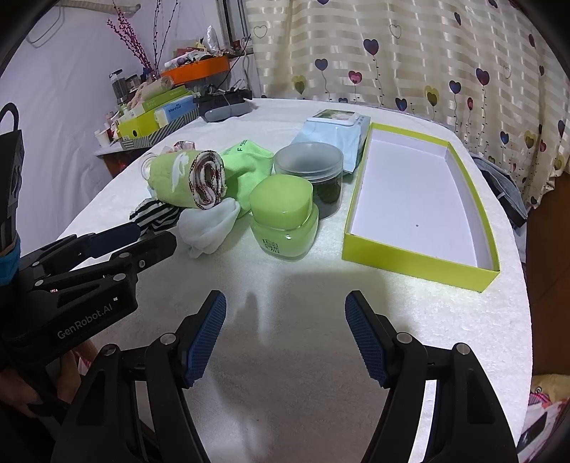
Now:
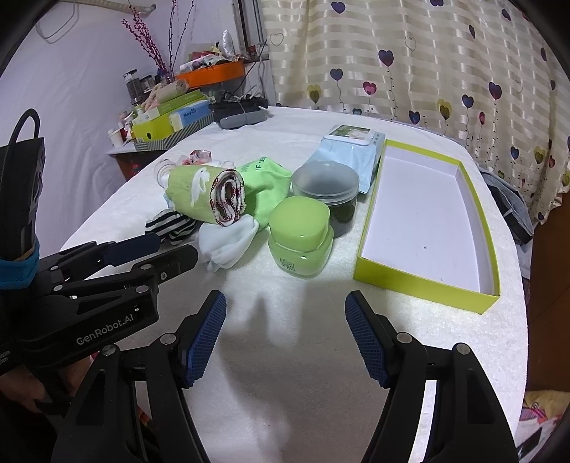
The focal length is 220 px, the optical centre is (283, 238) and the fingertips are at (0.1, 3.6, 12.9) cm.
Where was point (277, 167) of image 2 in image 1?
[258, 148]
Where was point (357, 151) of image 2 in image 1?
[341, 131]
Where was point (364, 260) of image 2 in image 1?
[352, 237]
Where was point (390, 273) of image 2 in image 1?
[381, 250]
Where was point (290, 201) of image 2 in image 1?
[272, 179]
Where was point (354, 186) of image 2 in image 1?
[338, 162]
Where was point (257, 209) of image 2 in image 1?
[239, 192]
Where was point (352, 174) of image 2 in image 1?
[336, 151]
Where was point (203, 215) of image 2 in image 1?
[183, 200]
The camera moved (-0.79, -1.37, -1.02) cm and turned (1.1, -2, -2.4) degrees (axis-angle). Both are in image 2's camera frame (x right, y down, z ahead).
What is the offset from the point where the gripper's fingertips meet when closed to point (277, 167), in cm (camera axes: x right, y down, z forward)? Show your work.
In image 1: (258, 148)
Lens distortion: too large to triangulate
Depth by eye ≈ 22.9 cm
Right of the camera ≈ -0.7 cm
Down from the camera ≈ -7.7 cm
Offset = (right, down, depth) - fingertips = (-0.7, -7.7, 22.9) - (0.1, 3.6, 12.9) = (-0.8, -11.3, 10.0) cm
Between the fingers? no
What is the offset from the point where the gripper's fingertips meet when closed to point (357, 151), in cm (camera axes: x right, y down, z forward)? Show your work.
In image 1: (341, 131)
Lens distortion: too large to triangulate
Depth by eye ≈ 24.9 cm
Right of the camera ≈ 9.3 cm
Down from the camera ≈ -10.9 cm
Offset = (right, down, depth) - fingertips = (9.3, -10.9, 24.9) - (0.1, 3.6, 12.9) = (9.2, -14.5, 12.0) cm
Between the fingers? no
